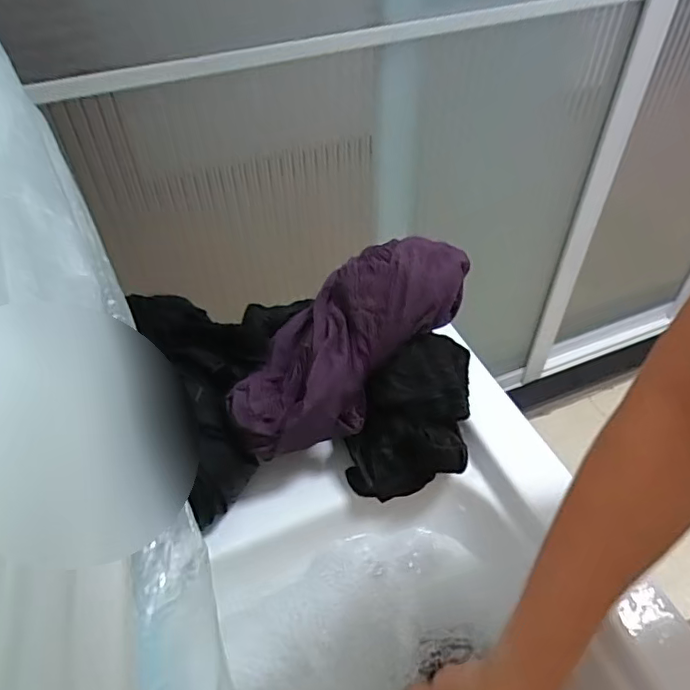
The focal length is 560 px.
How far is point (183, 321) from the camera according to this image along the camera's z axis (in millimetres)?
494

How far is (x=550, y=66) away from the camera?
0.93 metres

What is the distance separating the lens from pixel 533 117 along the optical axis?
3.311ft

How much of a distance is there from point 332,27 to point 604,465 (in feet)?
2.62

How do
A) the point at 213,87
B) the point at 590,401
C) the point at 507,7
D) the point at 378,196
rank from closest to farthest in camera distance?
the point at 213,87 → the point at 507,7 → the point at 378,196 → the point at 590,401

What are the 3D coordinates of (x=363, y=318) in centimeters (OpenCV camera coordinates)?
(1.5, -2.2, 46.5)

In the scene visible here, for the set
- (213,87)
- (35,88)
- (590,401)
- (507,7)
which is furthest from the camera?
(590,401)

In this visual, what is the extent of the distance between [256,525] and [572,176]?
975mm

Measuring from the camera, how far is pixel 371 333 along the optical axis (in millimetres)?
466

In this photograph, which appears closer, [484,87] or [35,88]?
[35,88]

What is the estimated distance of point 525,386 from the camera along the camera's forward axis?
60.94 inches

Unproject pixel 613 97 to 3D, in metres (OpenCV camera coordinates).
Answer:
(0.486, -0.448, 1.009)

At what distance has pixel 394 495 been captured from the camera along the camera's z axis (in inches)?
19.78

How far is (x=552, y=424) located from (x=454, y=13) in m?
1.07

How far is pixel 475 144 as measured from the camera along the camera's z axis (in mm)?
1015

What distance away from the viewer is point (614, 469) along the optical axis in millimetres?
352

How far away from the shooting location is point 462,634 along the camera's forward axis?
0.47 meters

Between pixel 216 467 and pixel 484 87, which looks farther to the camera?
pixel 484 87

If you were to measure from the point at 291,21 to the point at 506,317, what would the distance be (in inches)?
33.80

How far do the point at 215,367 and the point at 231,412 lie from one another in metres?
0.05

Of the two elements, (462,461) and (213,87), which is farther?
(213,87)

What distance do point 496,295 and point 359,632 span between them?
98.6cm

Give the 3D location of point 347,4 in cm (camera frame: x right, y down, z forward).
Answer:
(0.4, -51.3, 84.0)
